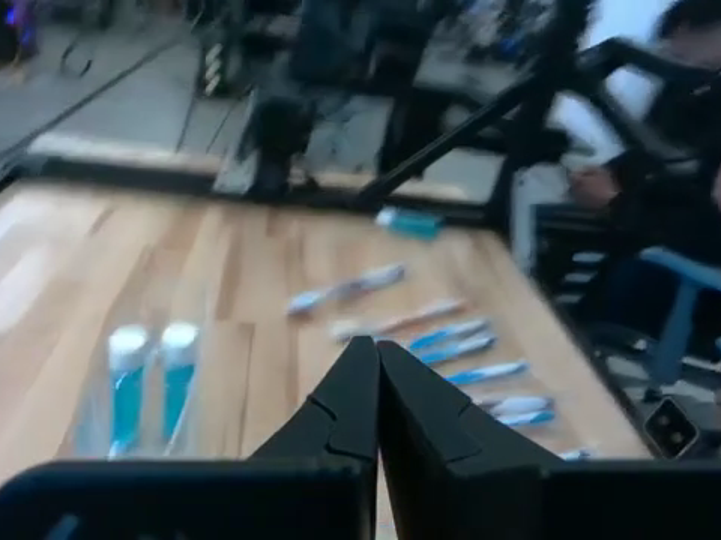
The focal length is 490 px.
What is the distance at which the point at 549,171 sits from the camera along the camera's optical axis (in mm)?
744

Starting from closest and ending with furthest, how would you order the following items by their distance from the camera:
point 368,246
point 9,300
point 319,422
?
point 319,422
point 9,300
point 368,246

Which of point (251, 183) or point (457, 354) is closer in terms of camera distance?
point (457, 354)

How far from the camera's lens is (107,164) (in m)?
0.619

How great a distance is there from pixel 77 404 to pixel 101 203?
0.941 feet

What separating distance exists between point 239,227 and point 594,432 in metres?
0.411

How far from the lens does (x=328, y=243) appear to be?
1.872 feet

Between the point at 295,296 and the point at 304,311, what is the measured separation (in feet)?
0.077

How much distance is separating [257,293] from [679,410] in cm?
39.6

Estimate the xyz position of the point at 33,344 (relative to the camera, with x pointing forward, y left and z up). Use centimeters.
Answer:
(36.9, 26.1, -5.9)

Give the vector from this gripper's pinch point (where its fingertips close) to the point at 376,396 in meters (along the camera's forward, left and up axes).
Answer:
(-0.032, 0.001, 0.000)

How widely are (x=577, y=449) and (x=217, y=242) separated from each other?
0.398m

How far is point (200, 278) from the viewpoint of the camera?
0.475 m

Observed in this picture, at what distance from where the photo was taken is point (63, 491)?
1.34 inches

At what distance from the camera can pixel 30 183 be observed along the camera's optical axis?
21.59 inches

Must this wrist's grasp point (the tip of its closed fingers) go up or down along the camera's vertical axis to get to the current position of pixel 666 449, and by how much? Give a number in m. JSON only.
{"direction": "down", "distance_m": 0.131}

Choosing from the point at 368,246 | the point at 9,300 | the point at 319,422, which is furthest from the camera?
the point at 368,246

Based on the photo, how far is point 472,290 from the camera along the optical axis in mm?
550

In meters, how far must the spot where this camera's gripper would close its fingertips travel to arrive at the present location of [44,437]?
0.312

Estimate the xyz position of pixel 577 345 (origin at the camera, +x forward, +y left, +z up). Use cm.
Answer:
(50.7, -22.0, -7.7)

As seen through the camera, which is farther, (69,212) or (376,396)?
(69,212)

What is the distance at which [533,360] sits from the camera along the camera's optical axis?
1.551 ft

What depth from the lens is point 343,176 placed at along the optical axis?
71.3 centimetres

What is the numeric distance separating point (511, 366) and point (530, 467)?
17.44 inches

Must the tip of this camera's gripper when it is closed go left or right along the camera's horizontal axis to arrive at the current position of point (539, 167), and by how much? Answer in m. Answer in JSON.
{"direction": "right", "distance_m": 0.264}

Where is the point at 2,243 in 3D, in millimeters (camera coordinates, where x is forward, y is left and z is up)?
(454, 353, 26)
